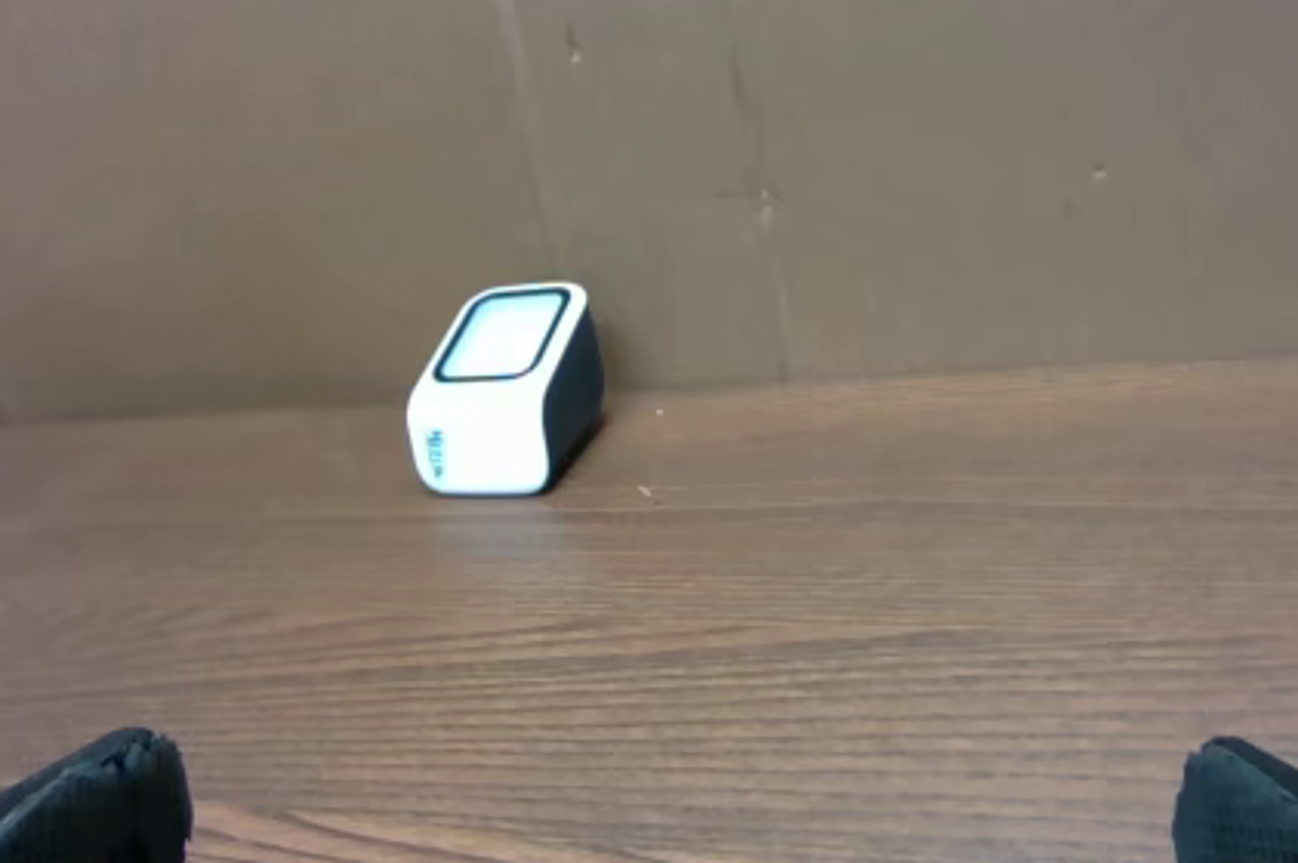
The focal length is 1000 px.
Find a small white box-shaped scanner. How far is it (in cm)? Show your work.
Location: (504, 417)
Edges: (414, 389), (602, 389)
Size in the image = 602 - 414 = 188 px
True size ~ 11.3 cm
Depth = focal length * true size / size in the image = 1000 * 11.3 / 188 = 60.1 cm
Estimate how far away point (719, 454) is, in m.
0.58
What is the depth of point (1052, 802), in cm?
31.6
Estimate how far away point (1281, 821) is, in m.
0.08
